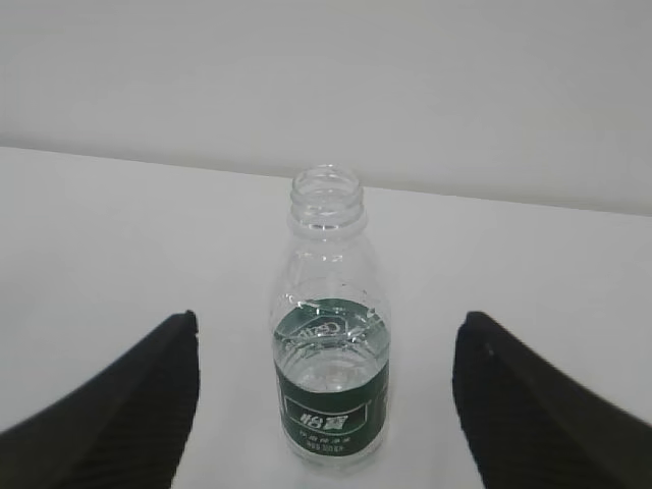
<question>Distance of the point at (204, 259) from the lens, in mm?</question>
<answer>About 439 mm</answer>
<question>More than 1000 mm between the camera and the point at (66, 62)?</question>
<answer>No</answer>
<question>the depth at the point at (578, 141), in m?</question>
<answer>About 0.464 m</answer>
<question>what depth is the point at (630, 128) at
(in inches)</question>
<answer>About 17.5 in</answer>
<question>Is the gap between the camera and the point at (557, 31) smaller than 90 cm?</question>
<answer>Yes</answer>
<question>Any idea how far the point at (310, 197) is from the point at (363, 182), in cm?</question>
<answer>About 35.3 cm</answer>
